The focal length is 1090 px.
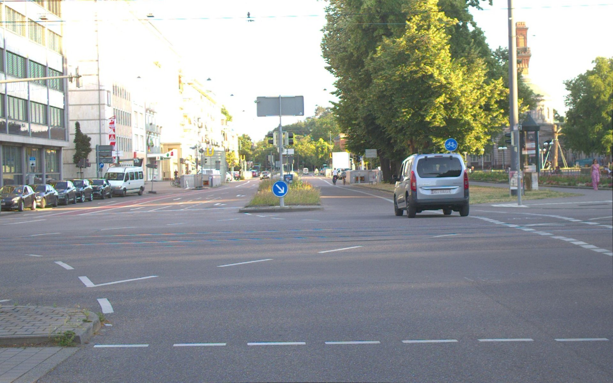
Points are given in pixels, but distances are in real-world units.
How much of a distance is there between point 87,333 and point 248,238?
1441cm

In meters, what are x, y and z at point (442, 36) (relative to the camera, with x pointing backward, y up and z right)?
(-57.99, 7.96, 7.31)

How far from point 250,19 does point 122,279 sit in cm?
1179

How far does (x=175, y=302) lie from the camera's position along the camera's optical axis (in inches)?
515

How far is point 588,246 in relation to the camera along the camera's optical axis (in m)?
20.1

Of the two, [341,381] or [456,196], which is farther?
[456,196]

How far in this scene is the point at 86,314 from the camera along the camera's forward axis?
11218 millimetres

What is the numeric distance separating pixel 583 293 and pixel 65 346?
6.92 m

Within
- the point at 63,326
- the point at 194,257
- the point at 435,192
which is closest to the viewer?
the point at 63,326

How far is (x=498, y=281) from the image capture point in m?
15.2

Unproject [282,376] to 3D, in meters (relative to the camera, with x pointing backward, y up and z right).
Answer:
(-8.52, -1.47, -0.17)

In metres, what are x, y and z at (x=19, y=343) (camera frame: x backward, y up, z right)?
(-9.80, -1.39, -2.55)

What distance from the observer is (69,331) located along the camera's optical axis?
1015 centimetres

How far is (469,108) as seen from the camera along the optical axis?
5927cm

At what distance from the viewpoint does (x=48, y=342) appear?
9853 millimetres

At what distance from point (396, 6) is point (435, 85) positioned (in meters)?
9.16

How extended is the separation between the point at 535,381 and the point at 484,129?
4998 cm

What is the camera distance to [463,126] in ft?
191

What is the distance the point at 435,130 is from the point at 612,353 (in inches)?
2040

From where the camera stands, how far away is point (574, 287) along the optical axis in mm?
14457

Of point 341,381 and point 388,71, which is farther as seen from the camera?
point 388,71

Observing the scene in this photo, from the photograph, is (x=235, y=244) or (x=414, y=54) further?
(x=414, y=54)

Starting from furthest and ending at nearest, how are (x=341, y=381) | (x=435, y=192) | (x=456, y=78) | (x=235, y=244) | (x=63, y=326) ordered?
(x=456, y=78), (x=435, y=192), (x=235, y=244), (x=63, y=326), (x=341, y=381)
